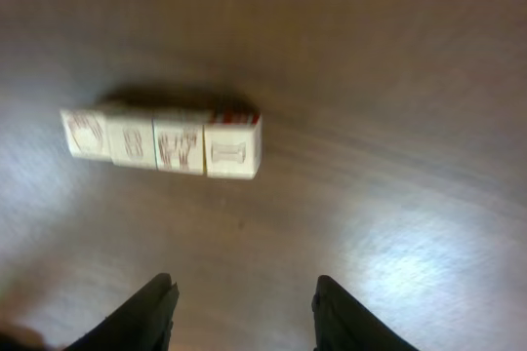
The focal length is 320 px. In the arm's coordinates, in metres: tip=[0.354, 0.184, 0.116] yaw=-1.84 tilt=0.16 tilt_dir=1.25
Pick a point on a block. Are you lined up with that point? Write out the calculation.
Block: pixel (83, 121)
Where the gripper would land: (274, 151)
Offset right in the picture ≈ -0.113 m
Offset up in the picture ≈ 0.022 m
Picture right, in the arm's axes = (cos(yaw), sin(yaw)) = (cos(-1.84), sin(-1.84)) = (-0.266, -0.964)
Picture up, in the arm's axes = (-sin(yaw), cos(yaw)) = (0.964, -0.266)
Move = offset right × picture right + offset up × picture up = -0.113 × (-0.266, -0.964) + 0.022 × (0.964, -0.266) = (0.051, 0.103) m
Target = tip + move = (0.354, 0.184) + (0.051, 0.103) = (0.405, 0.287) m
Length of the move = √(0.051² + 0.103²) = 0.115 m
Lined up (within 0.02 m)? 0.115 ≥ 0.02, so no
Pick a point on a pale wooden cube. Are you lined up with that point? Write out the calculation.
Pale wooden cube: pixel (131, 131)
Where the gripper would land: (274, 151)
Offset right in the picture ≈ -0.083 m
Offset up in the picture ≈ 0.018 m
Picture right, in the arm's axes = (cos(yaw), sin(yaw)) = (cos(-1.84), sin(-1.84)) = (-0.266, -0.964)
Picture up, in the arm's axes = (-sin(yaw), cos(yaw)) = (0.964, -0.266)
Move = offset right × picture right + offset up × picture up = -0.083 × (-0.266, -0.964) + 0.018 × (0.964, -0.266) = (0.039, 0.075) m
Target = tip + move = (0.354, 0.184) + (0.039, 0.075) = (0.393, 0.259) m
Length of the move = √(0.039² + 0.075²) = 0.085 m
Lined up (within 0.02 m)? 0.085 ≥ 0.02, so no
